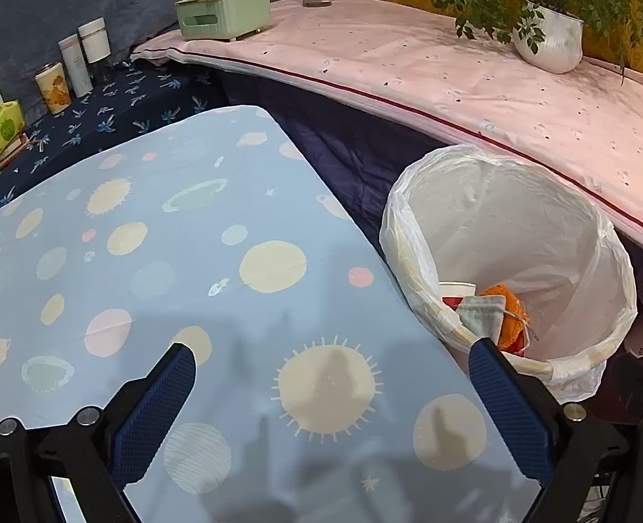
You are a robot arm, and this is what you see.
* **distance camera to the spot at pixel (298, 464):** 177 millimeters
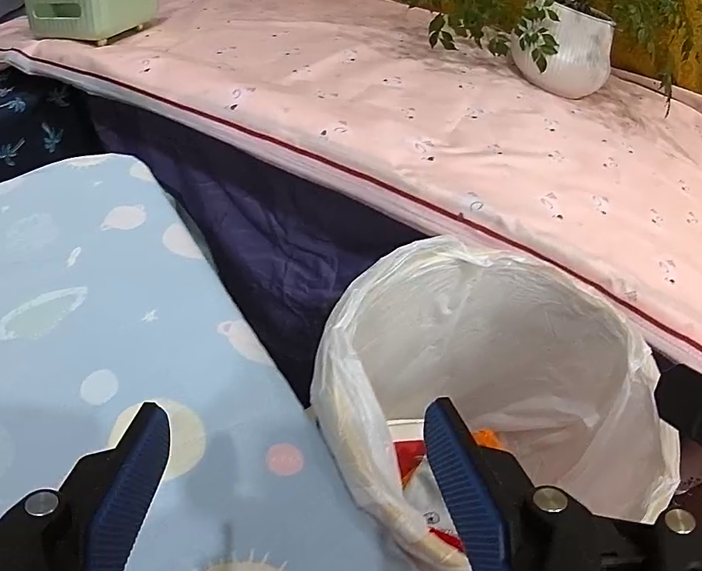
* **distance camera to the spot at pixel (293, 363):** 846 millimeters
